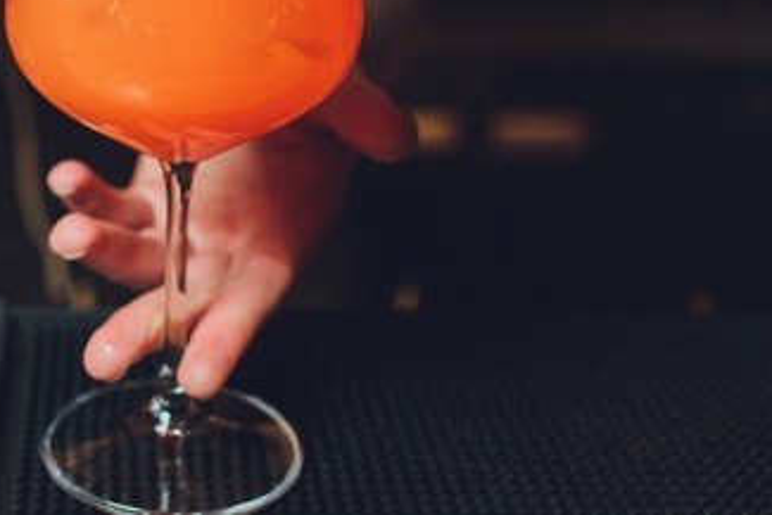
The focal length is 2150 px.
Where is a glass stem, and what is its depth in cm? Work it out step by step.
Location: (174, 300)
Edge pixels: (169, 435), (179, 162)
Size in pixels = √((179 − 169)² + (435 − 162)²) = 273 px
Real size ≈ 8.0 cm
Distance = focal length × real size ÷ size in pixels = 2150 × 8.0 ÷ 273 = 63.0 cm
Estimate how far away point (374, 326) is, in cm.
69.0
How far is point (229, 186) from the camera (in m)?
0.705
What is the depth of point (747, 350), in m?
0.673
